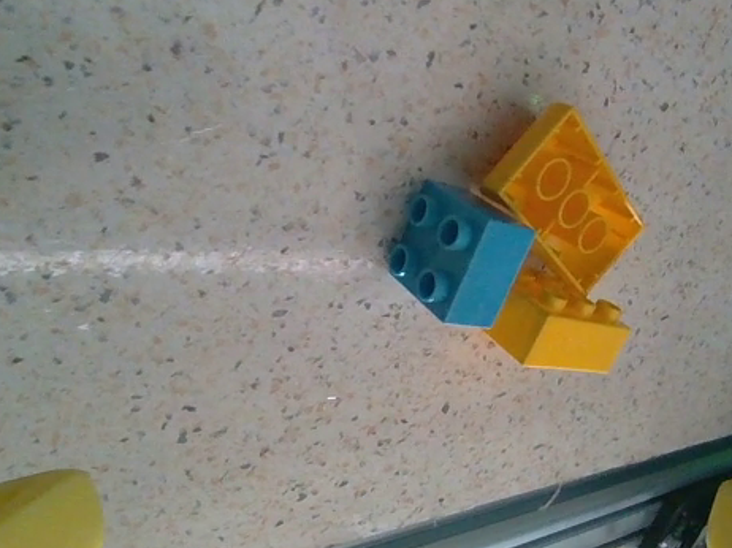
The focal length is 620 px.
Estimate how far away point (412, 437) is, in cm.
23.8
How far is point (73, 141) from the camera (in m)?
0.132
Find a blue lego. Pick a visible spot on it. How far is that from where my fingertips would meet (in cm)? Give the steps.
Where the fingertips would meet: at (402, 509), depth ≈ 9.3 cm
Blue lego: at (460, 252), depth ≈ 16.7 cm
Ahead = object depth - fingertip depth = 16.7 - 9.3 = 7.4 cm
Right of the fingertips ≈ 1.6 cm
Down from the fingertips ≈ -4.2 cm
Total distance = √(ahead² + right² + down²) = √(7.4² + 1.6² + (-4.2)²) = 8.7 cm
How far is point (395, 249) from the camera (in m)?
0.184
